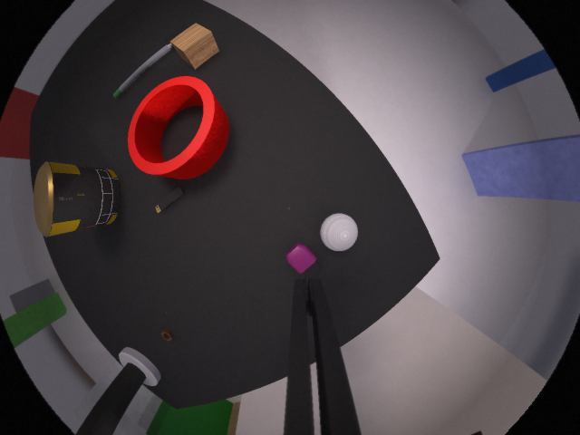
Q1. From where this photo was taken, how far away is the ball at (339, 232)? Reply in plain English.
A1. 0.155 m or so.

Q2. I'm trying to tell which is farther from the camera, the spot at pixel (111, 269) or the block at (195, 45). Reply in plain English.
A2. The spot at pixel (111, 269) is deeper.

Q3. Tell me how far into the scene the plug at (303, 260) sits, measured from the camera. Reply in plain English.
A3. 0.177 m.

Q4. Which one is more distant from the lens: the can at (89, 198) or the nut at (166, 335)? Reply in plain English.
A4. It would be the nut.

